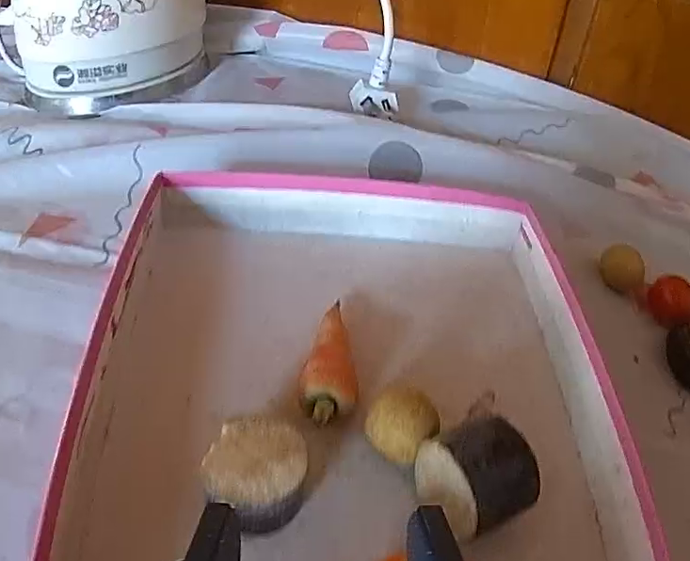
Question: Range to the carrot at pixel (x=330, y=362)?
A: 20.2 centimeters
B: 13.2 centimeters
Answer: A

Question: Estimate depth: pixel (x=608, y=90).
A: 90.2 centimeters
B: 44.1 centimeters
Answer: B

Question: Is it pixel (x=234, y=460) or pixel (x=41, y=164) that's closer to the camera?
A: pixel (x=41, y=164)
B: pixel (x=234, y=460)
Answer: B

